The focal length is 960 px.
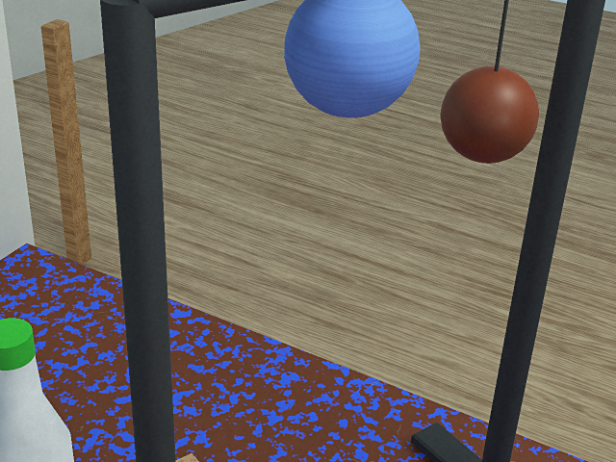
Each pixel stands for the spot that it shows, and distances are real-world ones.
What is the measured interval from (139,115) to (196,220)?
2496 millimetres

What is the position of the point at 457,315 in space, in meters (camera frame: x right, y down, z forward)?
(0.394, 0.222, 2.534)

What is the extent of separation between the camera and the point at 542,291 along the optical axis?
67.3 centimetres

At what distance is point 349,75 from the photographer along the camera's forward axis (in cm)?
44.5

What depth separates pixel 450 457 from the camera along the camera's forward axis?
31.83 inches

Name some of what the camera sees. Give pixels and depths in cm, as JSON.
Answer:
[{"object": "ball", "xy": [351, 54], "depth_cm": 44.1}]

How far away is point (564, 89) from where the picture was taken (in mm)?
592

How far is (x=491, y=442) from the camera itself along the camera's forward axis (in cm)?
75.1

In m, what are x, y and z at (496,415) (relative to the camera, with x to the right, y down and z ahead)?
(0.144, 0.141, 0.737)

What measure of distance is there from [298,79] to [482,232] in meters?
2.490

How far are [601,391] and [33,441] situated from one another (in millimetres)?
1923

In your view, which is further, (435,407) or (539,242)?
(435,407)

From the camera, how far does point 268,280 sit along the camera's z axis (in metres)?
2.635

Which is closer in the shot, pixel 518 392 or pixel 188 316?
pixel 518 392

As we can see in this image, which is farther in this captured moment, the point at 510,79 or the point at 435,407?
the point at 435,407

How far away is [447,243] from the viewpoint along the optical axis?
2.835 m

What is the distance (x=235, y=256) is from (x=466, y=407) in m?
0.832

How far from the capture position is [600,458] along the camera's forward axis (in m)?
2.108
